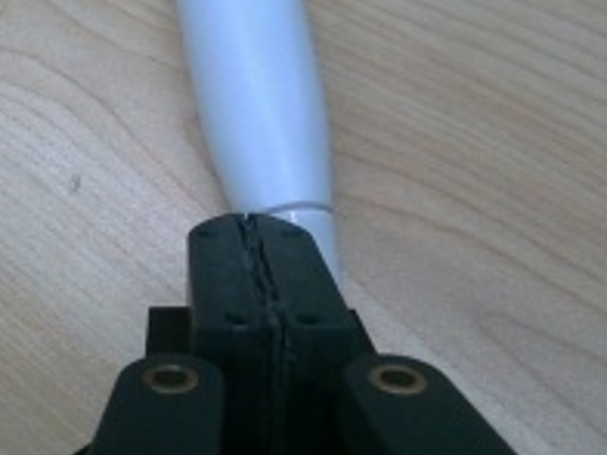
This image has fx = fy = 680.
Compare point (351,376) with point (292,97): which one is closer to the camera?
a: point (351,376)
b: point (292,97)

a

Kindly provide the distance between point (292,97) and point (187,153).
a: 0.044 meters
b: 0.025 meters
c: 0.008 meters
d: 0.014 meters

b

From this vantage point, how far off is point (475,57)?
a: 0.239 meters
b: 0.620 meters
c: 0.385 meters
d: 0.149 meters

d

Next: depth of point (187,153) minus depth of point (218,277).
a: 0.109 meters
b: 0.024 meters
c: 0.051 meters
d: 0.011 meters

c

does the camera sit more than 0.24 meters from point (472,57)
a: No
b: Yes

a

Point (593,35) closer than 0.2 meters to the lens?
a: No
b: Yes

b

